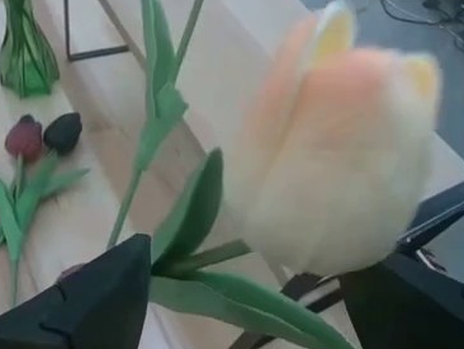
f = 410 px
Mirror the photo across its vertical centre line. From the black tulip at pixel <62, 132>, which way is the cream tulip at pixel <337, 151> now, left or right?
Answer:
Left.
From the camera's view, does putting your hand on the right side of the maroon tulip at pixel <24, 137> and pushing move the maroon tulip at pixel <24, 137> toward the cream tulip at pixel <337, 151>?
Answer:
No.
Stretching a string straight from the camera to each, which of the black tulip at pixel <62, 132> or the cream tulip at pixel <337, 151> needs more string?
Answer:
The black tulip.
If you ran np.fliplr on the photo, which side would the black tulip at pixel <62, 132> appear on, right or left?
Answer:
Right.
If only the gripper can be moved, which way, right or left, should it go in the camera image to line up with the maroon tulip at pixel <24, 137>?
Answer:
Left.
